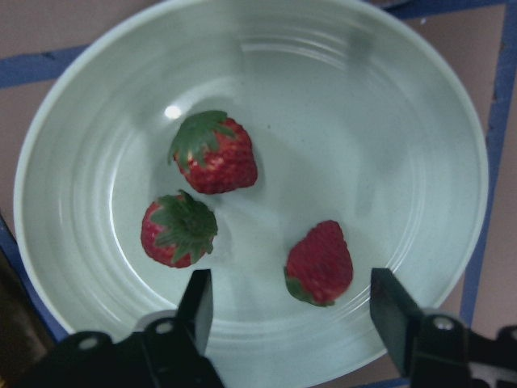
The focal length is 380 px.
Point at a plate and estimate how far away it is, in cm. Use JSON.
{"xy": [359, 120], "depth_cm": 15.8}
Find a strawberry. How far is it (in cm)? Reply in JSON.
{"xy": [211, 149], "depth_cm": 13.4}
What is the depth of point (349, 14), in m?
0.125
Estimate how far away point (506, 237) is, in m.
0.212
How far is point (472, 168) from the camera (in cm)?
16.0
